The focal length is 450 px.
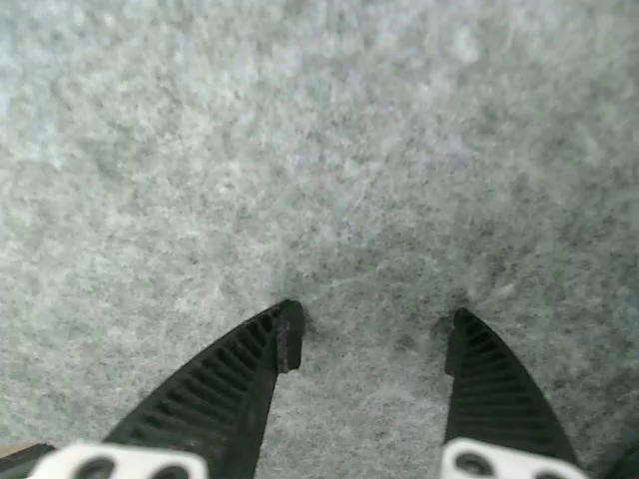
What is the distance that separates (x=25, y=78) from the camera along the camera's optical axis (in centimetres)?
11.7

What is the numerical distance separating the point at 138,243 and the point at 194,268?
0.018m

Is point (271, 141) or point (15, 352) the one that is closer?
point (271, 141)

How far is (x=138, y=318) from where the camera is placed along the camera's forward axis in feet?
0.483

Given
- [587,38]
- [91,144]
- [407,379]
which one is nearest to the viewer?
[587,38]

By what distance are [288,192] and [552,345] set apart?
0.308 feet

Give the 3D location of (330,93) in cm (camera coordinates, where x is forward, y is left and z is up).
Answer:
(11.2, -0.1, 3.7)

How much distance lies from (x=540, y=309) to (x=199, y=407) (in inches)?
3.99

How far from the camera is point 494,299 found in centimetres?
13.5

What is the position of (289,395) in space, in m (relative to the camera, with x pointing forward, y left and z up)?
(0.156, 0.014, -0.054)

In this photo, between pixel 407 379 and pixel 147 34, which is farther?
pixel 407 379

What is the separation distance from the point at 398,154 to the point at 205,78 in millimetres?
53

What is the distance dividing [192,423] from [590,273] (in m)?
0.111

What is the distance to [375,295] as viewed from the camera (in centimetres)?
13.8

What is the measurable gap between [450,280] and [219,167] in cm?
7.4

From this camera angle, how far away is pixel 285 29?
10.7 cm

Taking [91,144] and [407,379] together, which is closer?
[91,144]

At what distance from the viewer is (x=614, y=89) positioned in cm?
10.7

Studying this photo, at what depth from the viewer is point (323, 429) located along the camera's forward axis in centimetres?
16.3

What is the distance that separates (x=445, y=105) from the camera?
4.39 inches

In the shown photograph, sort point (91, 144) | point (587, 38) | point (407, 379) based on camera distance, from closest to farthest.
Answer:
point (587, 38) < point (91, 144) < point (407, 379)

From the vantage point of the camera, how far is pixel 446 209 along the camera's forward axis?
0.406ft

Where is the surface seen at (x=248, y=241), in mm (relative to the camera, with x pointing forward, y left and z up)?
(133, 24, -1)
